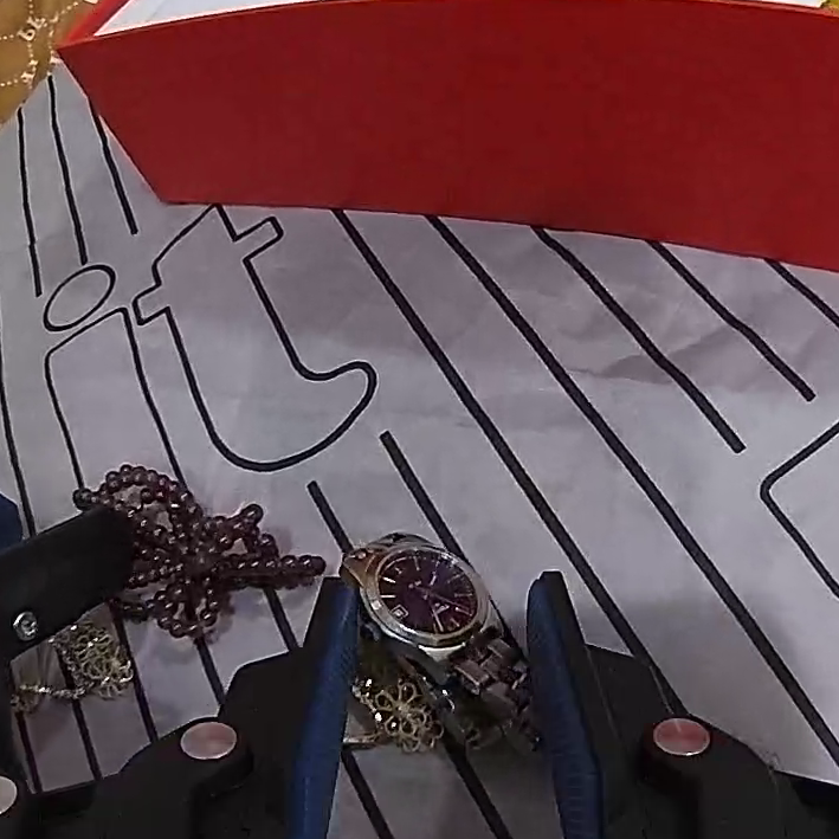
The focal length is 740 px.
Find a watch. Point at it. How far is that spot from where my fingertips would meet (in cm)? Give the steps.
Where the fingertips would meet: at (444, 624), depth ~ 12.9 cm
Watch: at (425, 599), depth ~ 12.4 cm
Ahead = object depth - fingertip depth = 12.4 - 12.9 = -0.5 cm
Right of the fingertips ~ -0.3 cm
Down from the fingertips ~ -0.6 cm
Straight-line distance = sqrt(ahead**2 + right**2 + down**2) = sqrt((-0.5)**2 + (-0.3)**2 + (-0.6)**2) = 0.8 cm
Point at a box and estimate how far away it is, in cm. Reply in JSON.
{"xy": [754, 118], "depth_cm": 11.9}
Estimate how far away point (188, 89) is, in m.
0.16
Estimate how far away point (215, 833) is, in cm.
6.6
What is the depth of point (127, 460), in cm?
16.9
